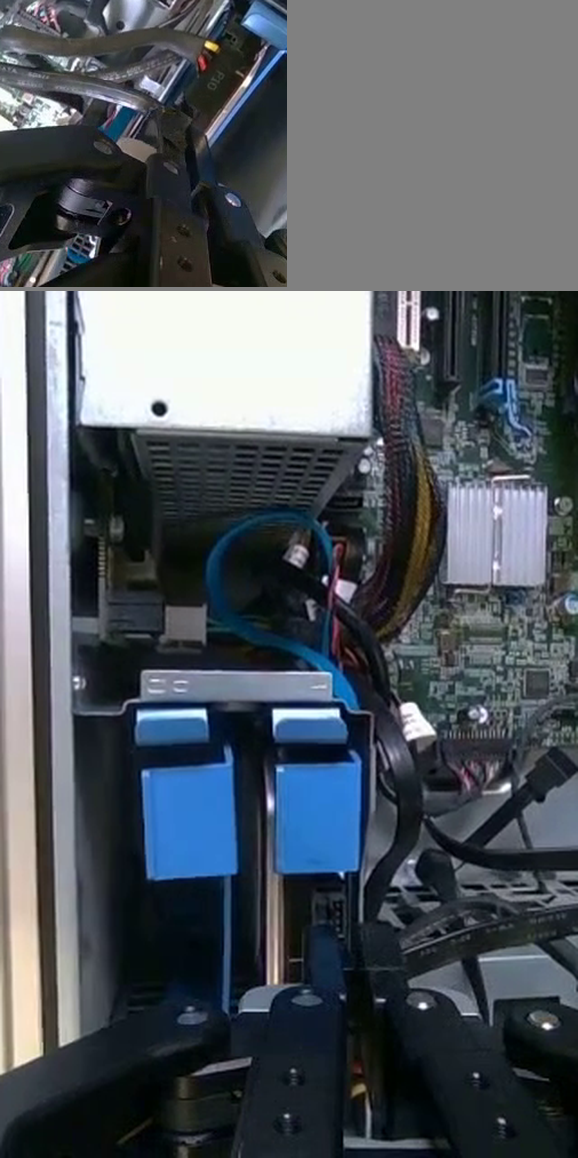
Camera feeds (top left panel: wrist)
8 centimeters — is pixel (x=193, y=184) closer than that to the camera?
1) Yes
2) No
2) No
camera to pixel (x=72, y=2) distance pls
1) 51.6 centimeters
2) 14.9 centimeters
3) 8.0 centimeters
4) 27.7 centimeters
4) 27.7 centimeters
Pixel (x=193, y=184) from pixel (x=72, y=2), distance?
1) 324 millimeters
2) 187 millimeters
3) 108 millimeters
2) 187 millimeters
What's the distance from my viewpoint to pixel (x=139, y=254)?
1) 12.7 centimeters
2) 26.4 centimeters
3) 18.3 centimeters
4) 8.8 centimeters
4) 8.8 centimeters
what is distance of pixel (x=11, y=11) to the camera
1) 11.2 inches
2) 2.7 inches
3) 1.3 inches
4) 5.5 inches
1) 11.2 inches
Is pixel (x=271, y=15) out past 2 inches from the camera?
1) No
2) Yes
2) Yes
